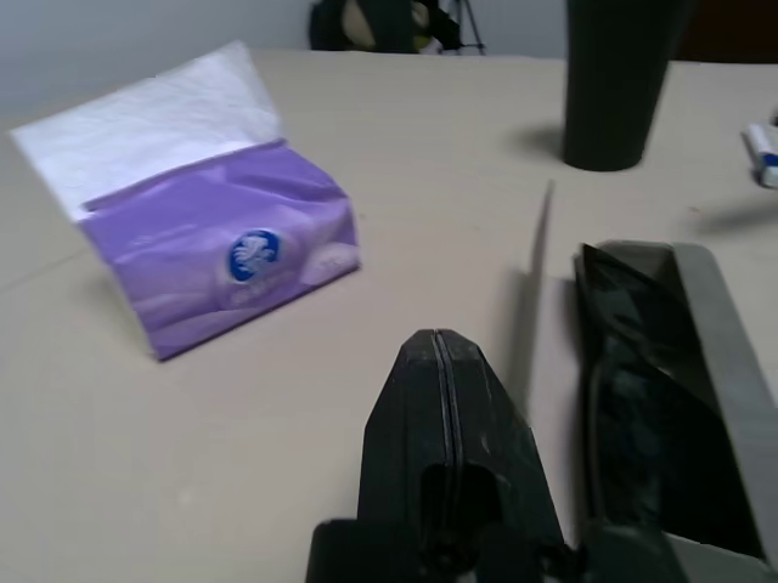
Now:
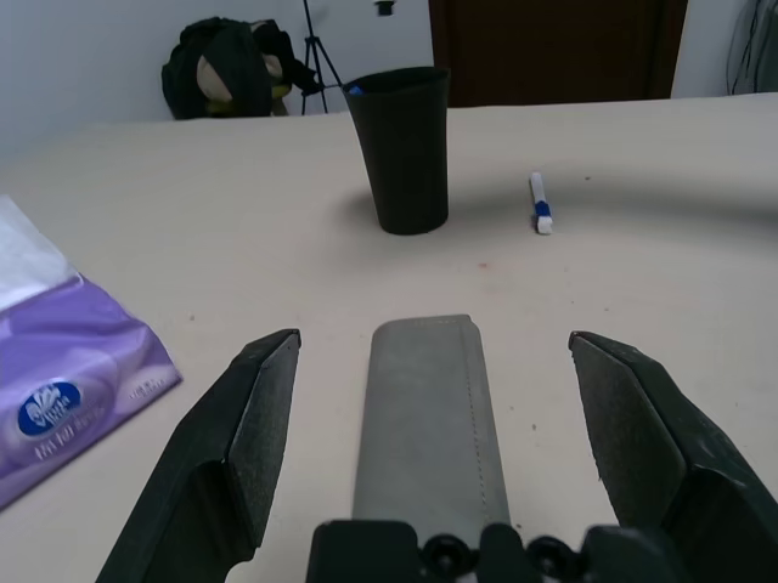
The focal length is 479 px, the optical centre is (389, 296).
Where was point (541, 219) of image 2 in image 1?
[772, 170]
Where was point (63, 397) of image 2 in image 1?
[268, 248]
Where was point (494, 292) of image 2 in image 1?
[713, 236]
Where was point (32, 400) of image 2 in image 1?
[240, 243]
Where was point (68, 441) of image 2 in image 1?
[259, 296]
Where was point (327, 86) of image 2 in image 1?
[465, 45]
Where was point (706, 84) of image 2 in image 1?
out of view
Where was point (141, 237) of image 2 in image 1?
[305, 142]
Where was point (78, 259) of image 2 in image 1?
hidden
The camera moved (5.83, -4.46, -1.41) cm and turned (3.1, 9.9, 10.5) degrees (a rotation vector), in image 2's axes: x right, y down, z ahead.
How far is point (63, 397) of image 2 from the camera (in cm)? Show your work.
In image 1: (268, 248)
Lens distortion: small
With the camera's turn undone = (268, 248) rotated by (-3.1, -9.9, -10.5) degrees = (171, 304)
Shift in x = 171 - 63 = 108 px
Pixels from centre = 171 - 389 = -218 px
Depth = (focal length · move right - pixels from centre · move ahead) / shift = (479 · 5.83 - (-218) · (-1.41)) / 108 = (2792.57 - 307.38) / 108 = 2485.19 / 108 = 23.0 cm
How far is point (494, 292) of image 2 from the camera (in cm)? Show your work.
In image 1: (713, 236)
Lens distortion: small
With the camera's turn undone = (713, 236) rotated by (-3.1, -9.9, -10.5) degrees = (591, 221)
Shift in x = 591 - 494 = 97 px
Pixels from centre = 591 - 389 = 202 px
Depth = (focal length · move right - pixels from centre · move ahead) / shift = (479 · 5.83 - 202 · (-1.41)) / 97 = (2792.57 - (-284.82)) / 97 = 3077.39 / 97 = 31.7 cm
